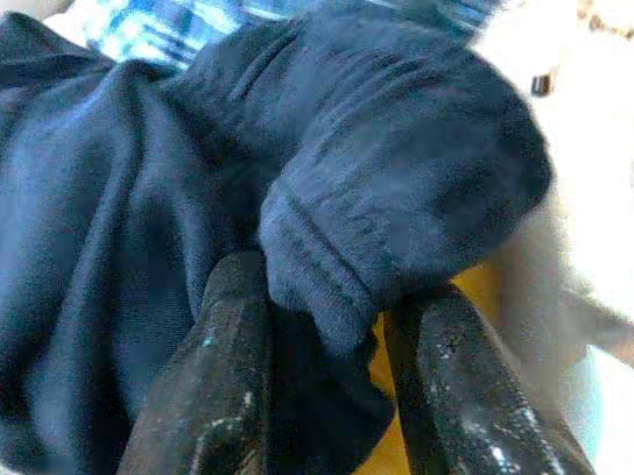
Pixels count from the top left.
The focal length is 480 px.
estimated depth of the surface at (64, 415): 9 cm
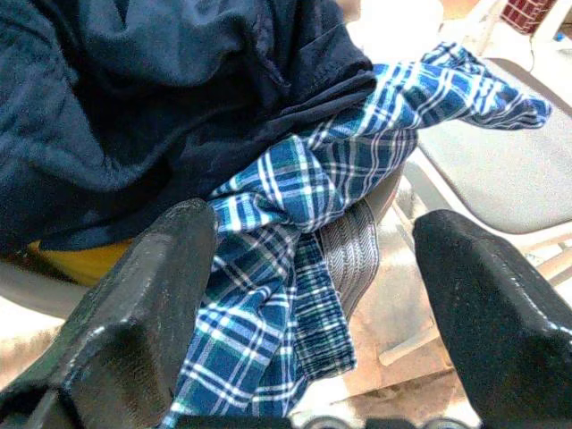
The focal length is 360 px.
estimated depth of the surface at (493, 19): 63 cm
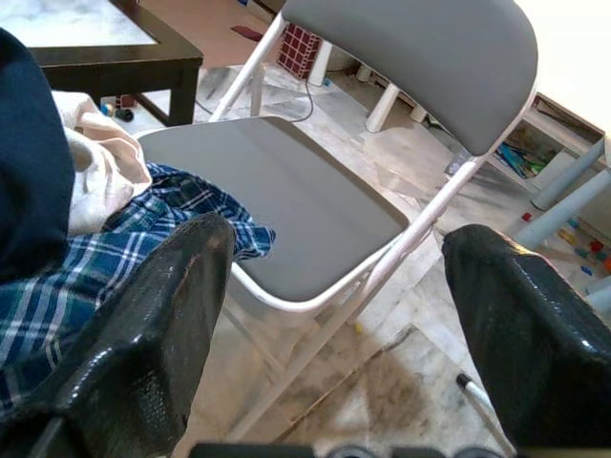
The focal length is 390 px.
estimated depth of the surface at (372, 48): 59 cm
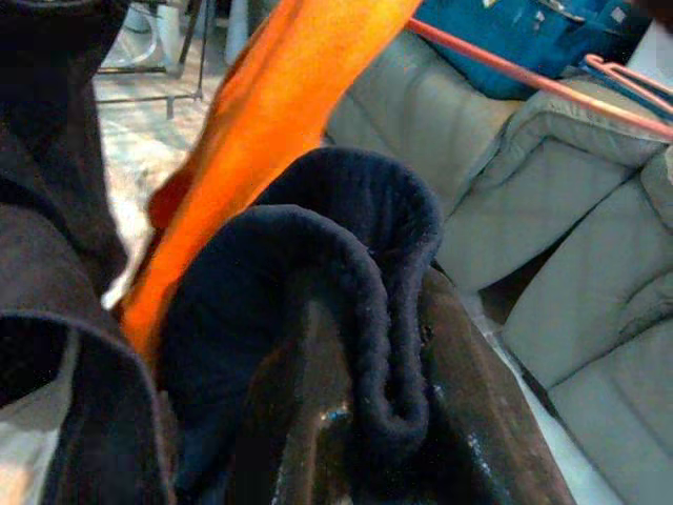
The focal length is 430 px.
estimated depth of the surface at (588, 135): 72 cm
